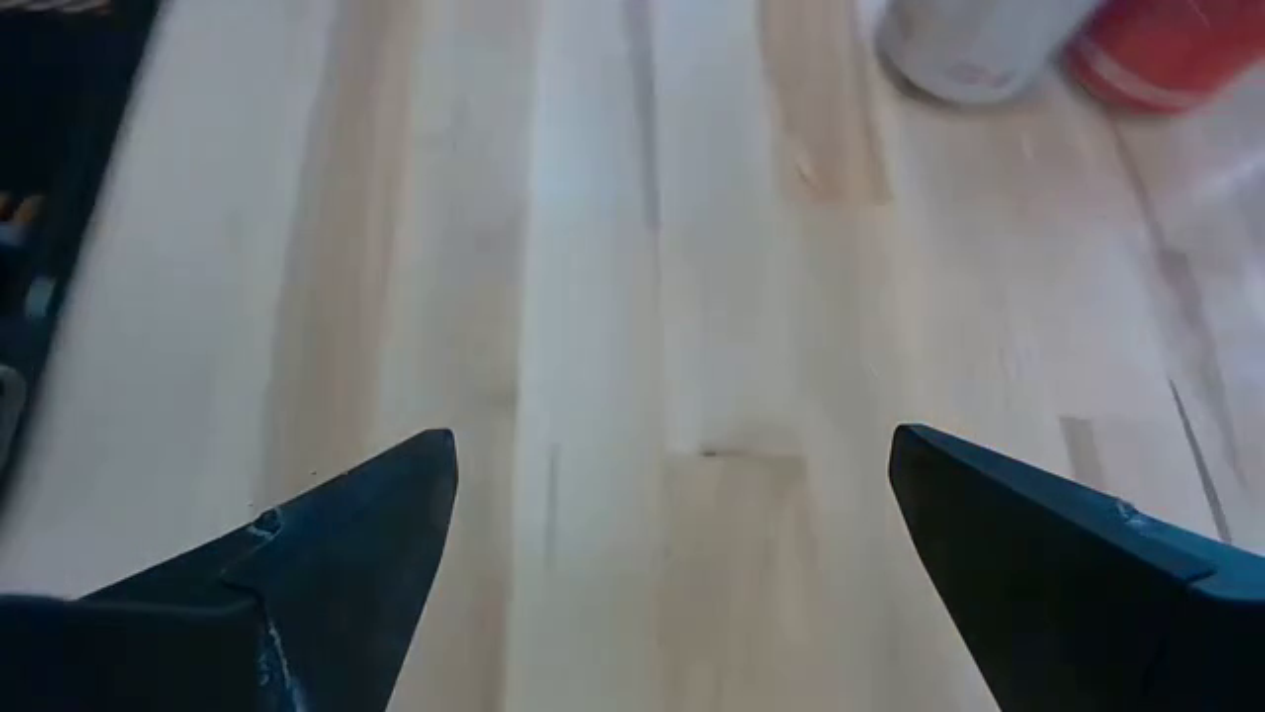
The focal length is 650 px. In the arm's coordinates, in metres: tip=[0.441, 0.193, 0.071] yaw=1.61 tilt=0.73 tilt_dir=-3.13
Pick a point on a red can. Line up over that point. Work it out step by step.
Red can: at (1161, 50)
Spot straight below the gripper: (655, 523)
Error right in the image ≈ 0.184 m
Error up in the image ≈ 0.165 m
Image right, in the arm's axes = (cos(yaw), sin(yaw)) = (cos(1.61), sin(1.61)) = (-0.039, 0.999)
Image up, in the arm's axes = (-sin(yaw), cos(yaw)) = (-0.999, -0.039)
Move = error right * image right + error up * image up = 0.184 * (-0.039, 0.999) + 0.165 * (-0.999, -0.039) = (-0.172, 0.177) m
New position = tip + move = (0.441, 0.193) + (-0.172, 0.177) = (0.269, 0.370) m
Length of the move = sqrt((-0.172)^2 + 0.177^2) = 0.247 m
Lined up already (within 0.02 m)? 0.247 >= 0.02, so no
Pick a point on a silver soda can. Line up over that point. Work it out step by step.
Silver soda can: at (969, 48)
Spot straight below the gripper: (655, 523)
Error right in the image ≈ 0.111 m
Error up in the image ≈ 0.162 m
Image right, in the arm's axes = (cos(yaw), sin(yaw)) = (cos(1.61), sin(1.61)) = (-0.039, 0.999)
Image up, in the arm's axes = (-sin(yaw), cos(yaw)) = (-0.999, -0.039)
Move = error right * image right + error up * image up = 0.111 * (-0.039, 0.999) + 0.162 * (-0.999, -0.039) = (-0.166, 0.105) m
New position = tip + move = (0.441, 0.193) + (-0.166, 0.105) = (0.275, 0.298) m
Length of the move = sqrt((-0.166)^2 + 0.105^2) = 0.196 m
Lined up already (within 0.02 m)? 0.196 >= 0.02, so no
